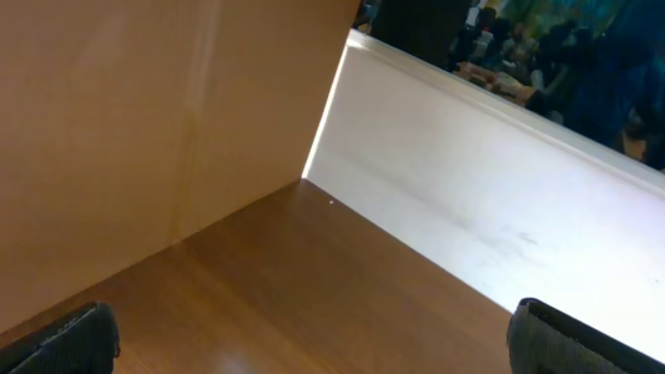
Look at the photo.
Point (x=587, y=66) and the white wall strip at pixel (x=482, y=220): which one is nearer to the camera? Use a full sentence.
Of point (x=587, y=66) and the white wall strip at pixel (x=482, y=220), the one in front from the camera's view is the white wall strip at pixel (x=482, y=220).
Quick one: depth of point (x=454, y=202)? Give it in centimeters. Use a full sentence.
Point (x=454, y=202) has a depth from the camera of 89.0 cm.
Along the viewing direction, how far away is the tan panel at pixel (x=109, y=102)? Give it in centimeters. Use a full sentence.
The camera sees the tan panel at pixel (x=109, y=102) at a depth of 45.9 cm.
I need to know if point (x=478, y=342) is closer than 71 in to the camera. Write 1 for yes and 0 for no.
1
